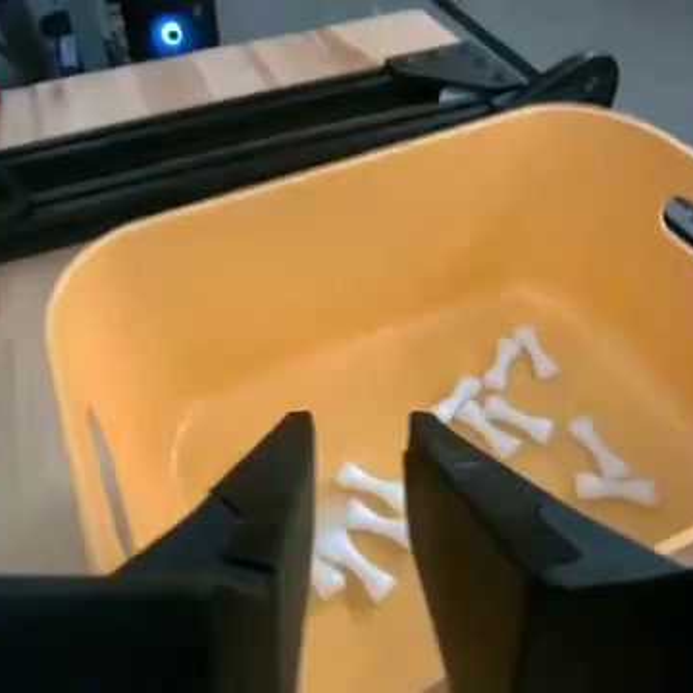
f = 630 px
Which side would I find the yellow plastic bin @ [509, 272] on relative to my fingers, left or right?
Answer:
Right
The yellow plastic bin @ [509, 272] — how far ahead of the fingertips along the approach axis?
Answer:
6.3 inches
